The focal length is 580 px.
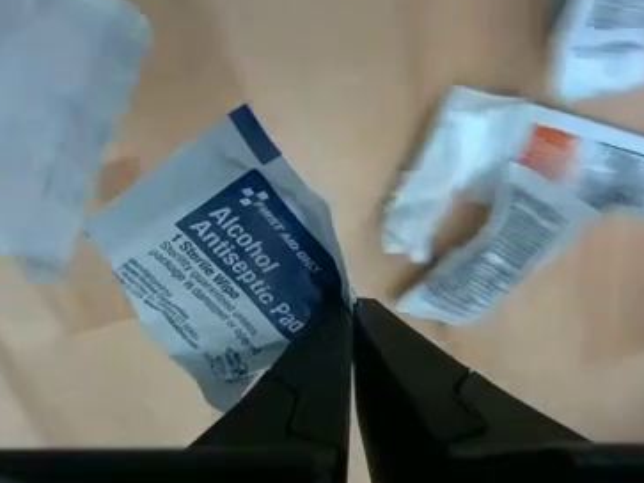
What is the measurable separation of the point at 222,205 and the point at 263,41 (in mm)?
52

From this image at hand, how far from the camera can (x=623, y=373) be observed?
231 mm

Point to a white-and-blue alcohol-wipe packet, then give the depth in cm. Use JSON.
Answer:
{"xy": [219, 272], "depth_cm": 10.5}

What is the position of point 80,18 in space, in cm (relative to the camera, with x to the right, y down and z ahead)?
(-5.2, -4.8, 12.3)

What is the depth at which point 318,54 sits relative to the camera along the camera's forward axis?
0.139 meters

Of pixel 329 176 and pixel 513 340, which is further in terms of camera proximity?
pixel 513 340

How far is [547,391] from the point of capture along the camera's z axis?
22.6cm

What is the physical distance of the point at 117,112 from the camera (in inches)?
5.35

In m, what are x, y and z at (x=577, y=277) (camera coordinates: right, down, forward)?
(0.086, 0.012, 0.197)

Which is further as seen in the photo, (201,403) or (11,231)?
(201,403)

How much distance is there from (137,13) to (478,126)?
0.293 feet

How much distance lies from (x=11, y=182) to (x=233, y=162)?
0.071 meters

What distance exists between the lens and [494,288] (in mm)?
184

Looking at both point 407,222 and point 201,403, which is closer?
point 407,222

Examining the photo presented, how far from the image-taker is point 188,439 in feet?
0.658

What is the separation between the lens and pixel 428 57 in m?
0.145

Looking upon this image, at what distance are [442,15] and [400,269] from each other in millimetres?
74

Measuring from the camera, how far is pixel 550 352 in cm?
21.5
